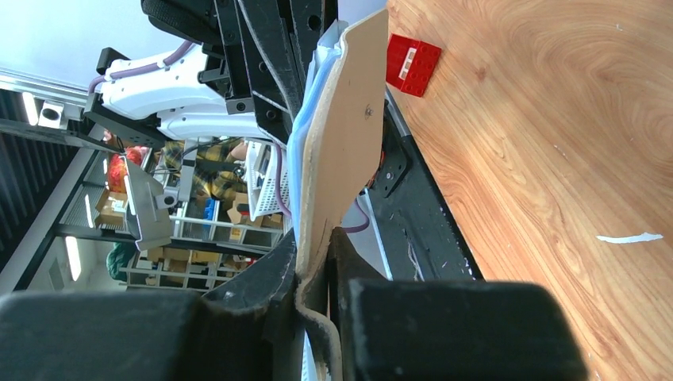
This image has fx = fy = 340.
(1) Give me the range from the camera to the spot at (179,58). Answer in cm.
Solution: Estimated at 37 centimetres.
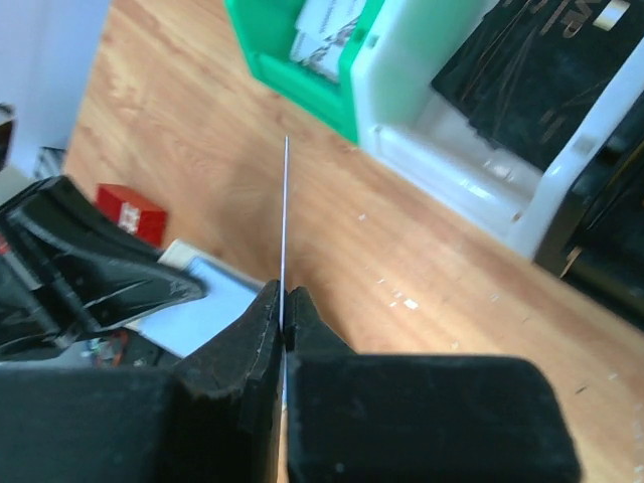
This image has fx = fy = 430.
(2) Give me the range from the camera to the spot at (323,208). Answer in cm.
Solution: Estimated at 34 centimetres.
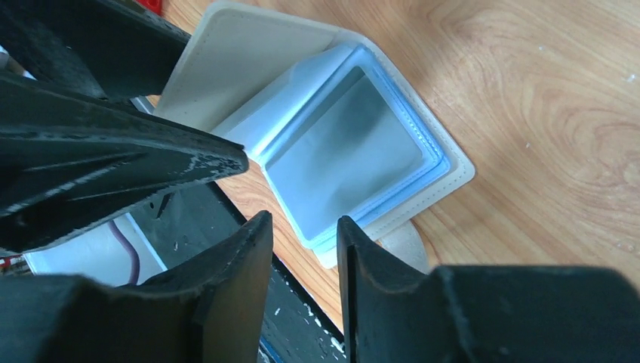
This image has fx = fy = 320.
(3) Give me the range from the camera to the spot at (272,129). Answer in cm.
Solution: Estimated at 18 centimetres.
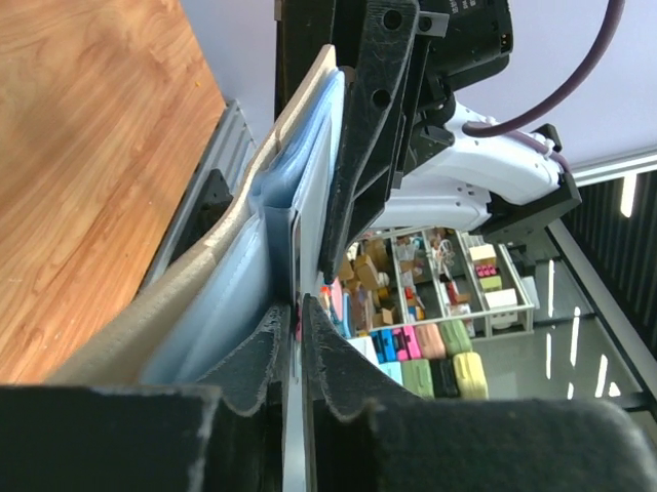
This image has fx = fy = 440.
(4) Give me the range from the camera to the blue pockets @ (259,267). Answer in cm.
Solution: Estimated at 11 centimetres.
